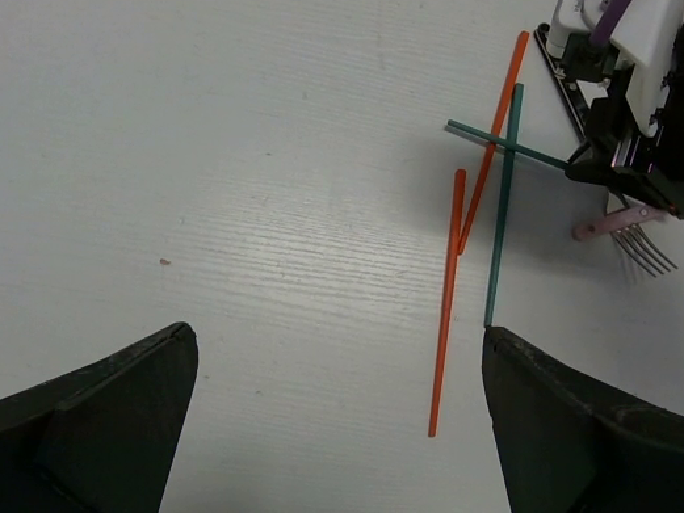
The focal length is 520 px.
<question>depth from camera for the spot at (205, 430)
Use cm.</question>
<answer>32.0 centimetres</answer>
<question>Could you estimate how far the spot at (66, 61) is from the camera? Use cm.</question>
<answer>35.8 centimetres</answer>
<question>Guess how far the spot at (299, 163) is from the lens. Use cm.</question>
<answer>36.3 centimetres</answer>
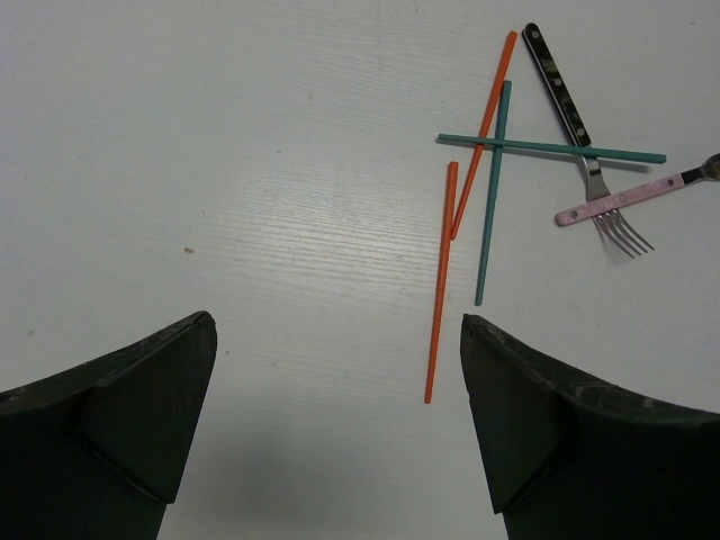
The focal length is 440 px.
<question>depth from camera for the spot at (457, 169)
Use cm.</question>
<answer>35.1 centimetres</answer>
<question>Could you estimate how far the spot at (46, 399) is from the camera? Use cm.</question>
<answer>7.6 centimetres</answer>
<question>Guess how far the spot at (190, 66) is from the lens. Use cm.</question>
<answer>34.0 centimetres</answer>
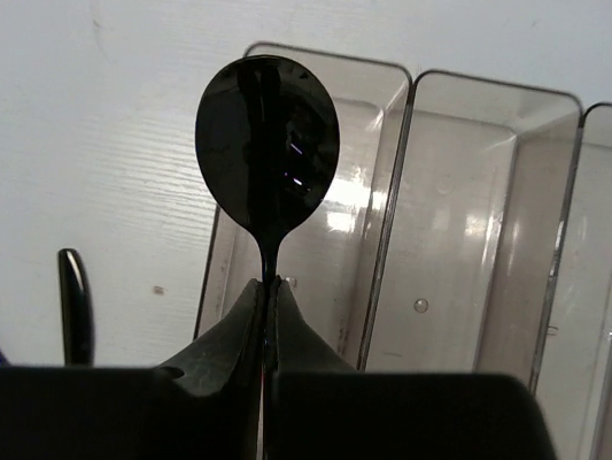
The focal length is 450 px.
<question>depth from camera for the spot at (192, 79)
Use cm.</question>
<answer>26.4 centimetres</answer>
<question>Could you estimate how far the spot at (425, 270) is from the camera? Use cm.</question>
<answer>26.6 centimetres</answer>
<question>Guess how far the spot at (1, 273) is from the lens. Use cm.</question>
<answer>26.3 centimetres</answer>
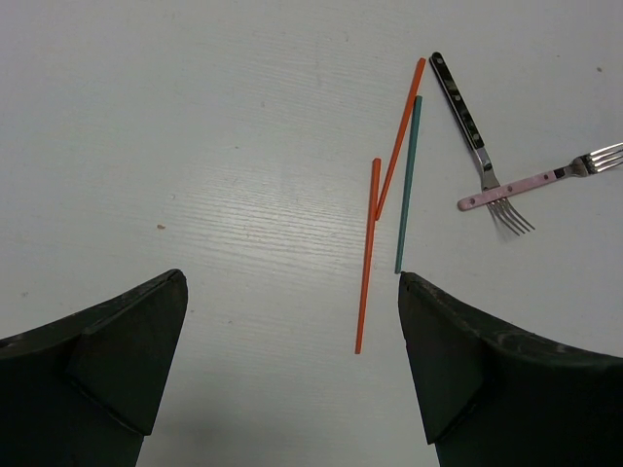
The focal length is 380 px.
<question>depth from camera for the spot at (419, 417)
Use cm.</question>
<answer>34.5 centimetres</answer>
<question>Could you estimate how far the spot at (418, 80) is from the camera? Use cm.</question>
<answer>40.2 centimetres</answer>
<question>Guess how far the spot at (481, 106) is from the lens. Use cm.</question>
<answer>41.4 centimetres</answer>
